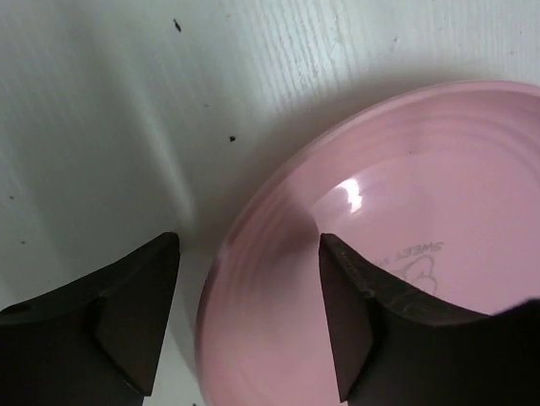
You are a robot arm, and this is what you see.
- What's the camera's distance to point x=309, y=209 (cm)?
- 15.5 cm
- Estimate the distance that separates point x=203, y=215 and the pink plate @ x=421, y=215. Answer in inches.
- 3.7 in
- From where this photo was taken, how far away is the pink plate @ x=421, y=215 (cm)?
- 16.7 cm
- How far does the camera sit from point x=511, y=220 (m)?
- 0.178 m
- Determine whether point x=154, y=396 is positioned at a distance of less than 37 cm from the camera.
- yes
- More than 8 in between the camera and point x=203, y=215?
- no
